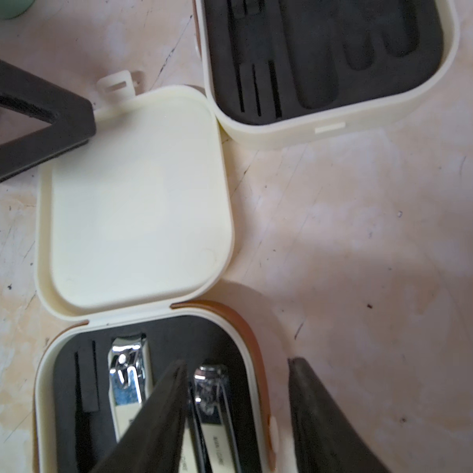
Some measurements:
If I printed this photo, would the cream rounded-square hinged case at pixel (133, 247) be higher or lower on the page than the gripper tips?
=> higher
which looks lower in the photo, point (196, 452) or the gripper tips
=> point (196, 452)
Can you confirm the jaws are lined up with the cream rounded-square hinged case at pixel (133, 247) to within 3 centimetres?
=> no
